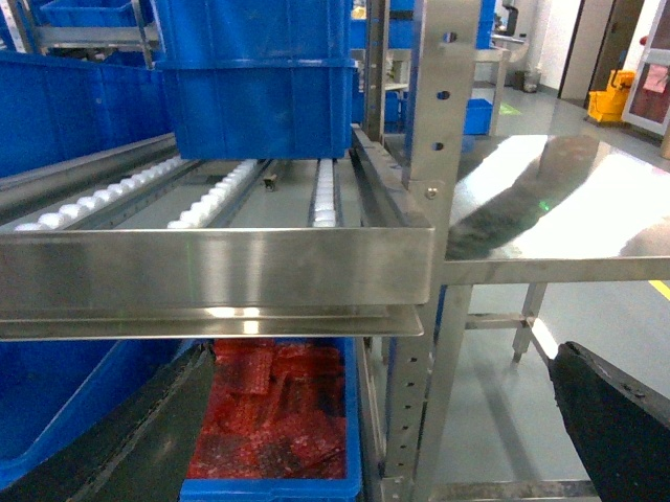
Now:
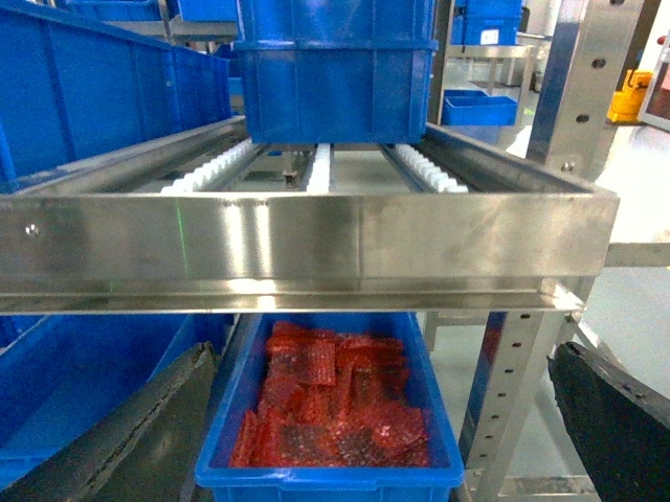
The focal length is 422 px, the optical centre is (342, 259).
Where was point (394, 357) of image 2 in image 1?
[329, 366]
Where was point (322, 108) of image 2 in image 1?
[247, 125]
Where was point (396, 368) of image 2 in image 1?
[330, 377]
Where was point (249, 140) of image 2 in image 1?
[178, 157]
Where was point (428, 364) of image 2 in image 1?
[351, 375]
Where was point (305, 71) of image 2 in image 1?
[227, 90]
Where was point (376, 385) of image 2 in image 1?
[309, 394]
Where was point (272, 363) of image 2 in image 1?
hidden
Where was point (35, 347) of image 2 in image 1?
out of view
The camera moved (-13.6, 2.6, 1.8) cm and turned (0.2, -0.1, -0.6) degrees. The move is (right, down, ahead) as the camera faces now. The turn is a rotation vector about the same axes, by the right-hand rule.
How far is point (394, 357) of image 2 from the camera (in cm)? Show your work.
Match in image 1: (329, 366)
Lens distortion: small
Corrected for the turn = (329, 366) rotated by (-0.2, 0.1, 0.6) degrees = (329, 367)
Parallax in x = 329 - 394 = -65 px
Pixels from centre = 329 - 342 = -13 px
Depth = (focal length * move right - pixels from centre * move ahead) / parallax = (422 * (-13.6) - (-13) * 1.8) / (-65) = (-5739.2 - (-23.4)) / (-65) = -5715.8 / (-65) = 87.9 cm
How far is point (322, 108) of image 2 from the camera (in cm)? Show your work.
Match in image 1: (247, 125)
Lens distortion: small
Corrected for the turn = (247, 125) rotated by (-0.2, 0.1, 0.6) degrees = (249, 126)
Parallax in x = 249 - 322 = -73 px
Pixels from centre = 249 - 342 = -93 px
Depth = (focal length * move right - pixels from centre * move ahead) / parallax = (422 * (-13.6) - (-93) * 1.8) / (-73) = (-5739.2 - (-167.4)) / (-73) = -5571.8 / (-73) = 76.3 cm
